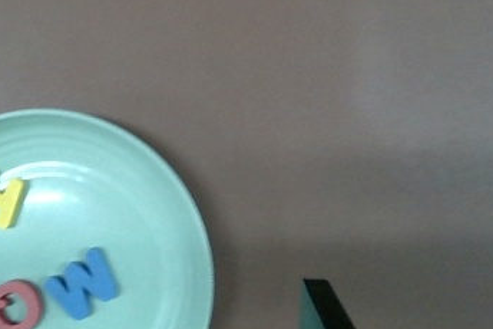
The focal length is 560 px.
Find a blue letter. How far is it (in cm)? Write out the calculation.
Pixel: (86, 279)
Edges: (60, 302), (110, 268)
Span in the image = √((110 - 60)² + (302 - 268)²) = 60 px
Physical span ≈ 3.6 cm
Distance from the camera = focal length · physical span / span in the image = 560 · 3.6 / 60 = 33.6 cm
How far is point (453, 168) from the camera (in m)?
0.345
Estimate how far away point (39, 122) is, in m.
0.336
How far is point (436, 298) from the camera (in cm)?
33.6
